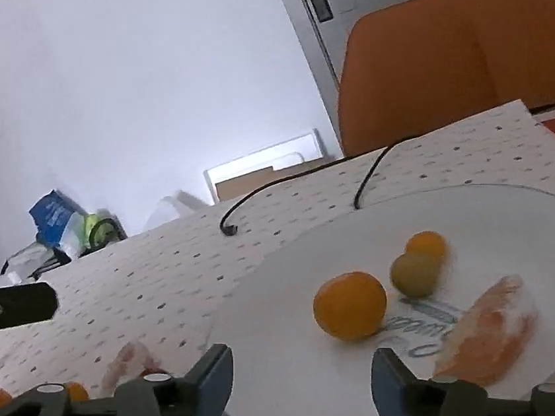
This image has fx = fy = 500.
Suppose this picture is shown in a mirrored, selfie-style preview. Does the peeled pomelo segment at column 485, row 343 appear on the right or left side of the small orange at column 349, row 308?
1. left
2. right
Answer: 1. left
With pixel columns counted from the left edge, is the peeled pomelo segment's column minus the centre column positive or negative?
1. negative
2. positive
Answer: 2. positive
